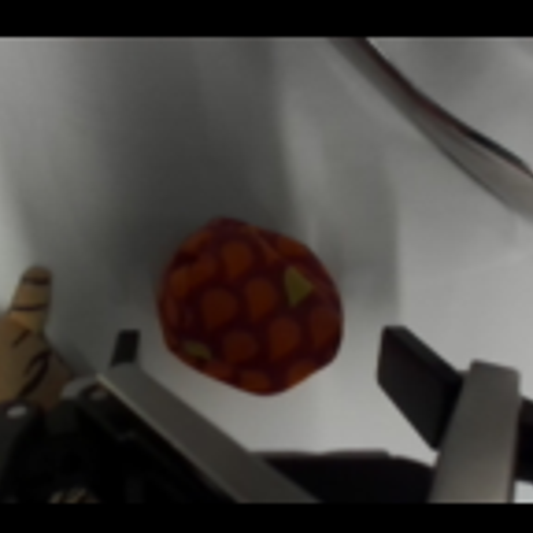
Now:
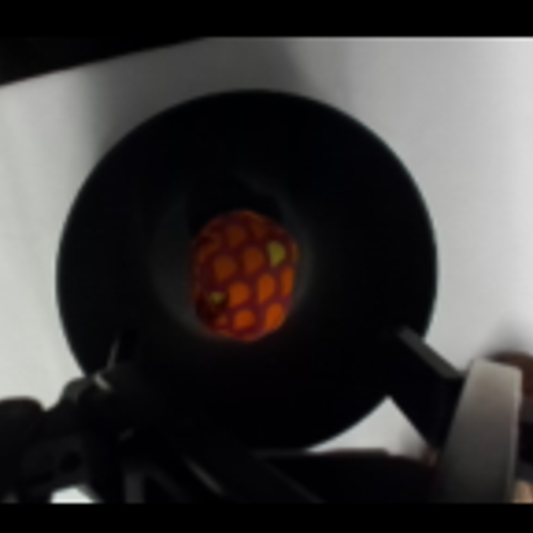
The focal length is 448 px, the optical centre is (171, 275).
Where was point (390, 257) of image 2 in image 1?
out of view
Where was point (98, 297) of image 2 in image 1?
out of view
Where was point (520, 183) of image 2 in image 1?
out of view
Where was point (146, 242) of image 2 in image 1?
out of view
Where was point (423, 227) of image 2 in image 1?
out of view
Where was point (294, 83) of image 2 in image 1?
out of view
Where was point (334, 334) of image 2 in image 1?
out of view
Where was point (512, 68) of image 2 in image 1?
out of view
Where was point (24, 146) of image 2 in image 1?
out of view
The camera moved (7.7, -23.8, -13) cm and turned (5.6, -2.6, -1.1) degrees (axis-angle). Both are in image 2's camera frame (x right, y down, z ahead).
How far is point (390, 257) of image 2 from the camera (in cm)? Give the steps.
Same point in image 1: out of view, so can't triangulate
Depth by eye ≈ 22.7 cm
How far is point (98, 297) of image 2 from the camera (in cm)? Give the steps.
Same point in image 1: out of view, so can't triangulate
Depth by eye ≈ 23.4 cm
